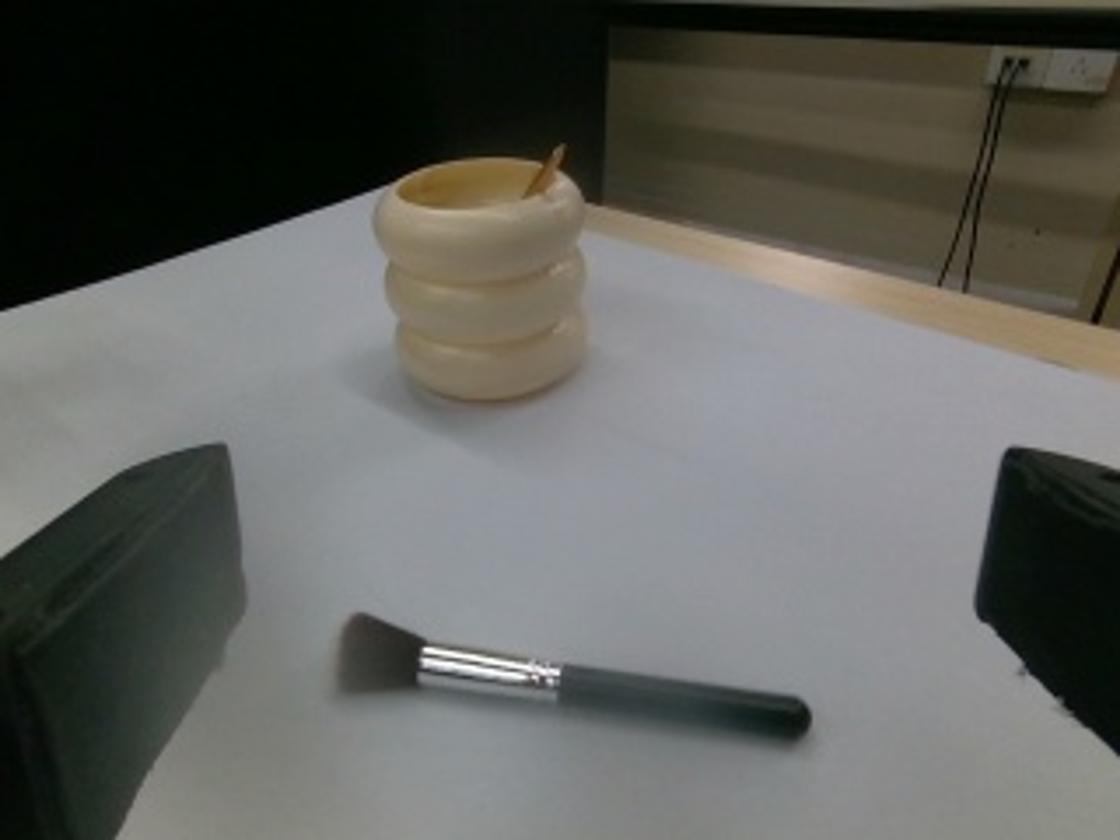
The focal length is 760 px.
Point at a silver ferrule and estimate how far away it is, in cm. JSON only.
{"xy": [463, 670], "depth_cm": 23.9}
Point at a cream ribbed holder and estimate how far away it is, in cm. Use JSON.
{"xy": [484, 274], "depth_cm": 33.9}
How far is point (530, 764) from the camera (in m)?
0.220
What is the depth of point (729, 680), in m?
0.239
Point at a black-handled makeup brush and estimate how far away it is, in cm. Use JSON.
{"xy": [386, 656], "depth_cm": 24.6}
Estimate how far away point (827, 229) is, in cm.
151.9
